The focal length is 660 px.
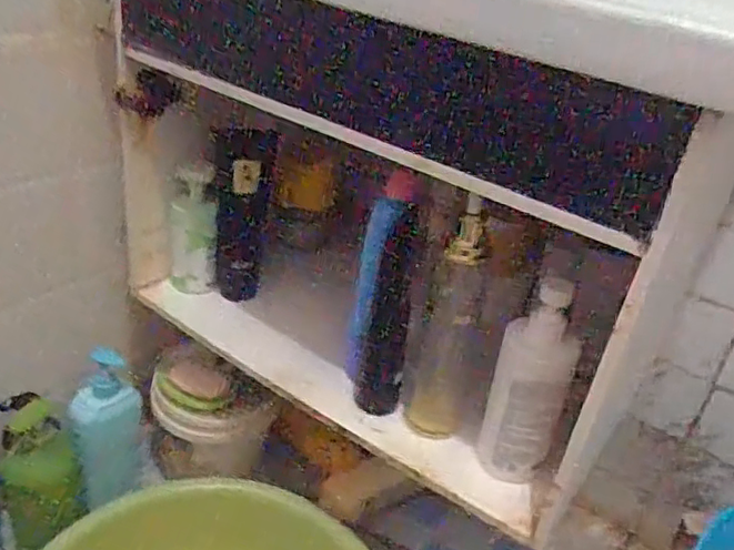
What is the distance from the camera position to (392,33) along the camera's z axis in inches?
22.58

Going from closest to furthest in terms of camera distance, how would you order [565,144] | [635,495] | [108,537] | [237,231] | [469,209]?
[565,144]
[469,209]
[108,537]
[237,231]
[635,495]

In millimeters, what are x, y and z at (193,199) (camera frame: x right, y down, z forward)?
(-208, -91, 793)

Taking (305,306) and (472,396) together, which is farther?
(305,306)

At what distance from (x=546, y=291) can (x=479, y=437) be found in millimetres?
182

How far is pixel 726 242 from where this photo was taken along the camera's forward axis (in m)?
0.820

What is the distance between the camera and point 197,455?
84.2 cm

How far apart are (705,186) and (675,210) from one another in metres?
0.044

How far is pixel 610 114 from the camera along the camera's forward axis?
0.486 meters

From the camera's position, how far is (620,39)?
78.6cm

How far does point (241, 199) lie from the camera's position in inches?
31.78

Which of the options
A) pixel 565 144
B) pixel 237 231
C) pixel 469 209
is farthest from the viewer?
pixel 237 231

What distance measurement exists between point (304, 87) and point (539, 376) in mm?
335

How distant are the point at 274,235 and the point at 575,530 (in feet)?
1.931

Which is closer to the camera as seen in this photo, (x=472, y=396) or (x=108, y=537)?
(x=472, y=396)

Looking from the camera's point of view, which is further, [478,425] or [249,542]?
[249,542]

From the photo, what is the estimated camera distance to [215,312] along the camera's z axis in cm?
83.9

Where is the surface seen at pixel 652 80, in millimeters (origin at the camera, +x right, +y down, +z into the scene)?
(346, -236, 801)

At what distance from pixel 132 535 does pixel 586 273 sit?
22.31 inches

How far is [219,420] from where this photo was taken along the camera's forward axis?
86.6 cm

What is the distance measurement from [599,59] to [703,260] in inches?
11.23

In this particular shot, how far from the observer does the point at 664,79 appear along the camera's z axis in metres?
0.792

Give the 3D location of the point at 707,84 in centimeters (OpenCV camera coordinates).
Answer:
(39.7, -22.2, 77.0)
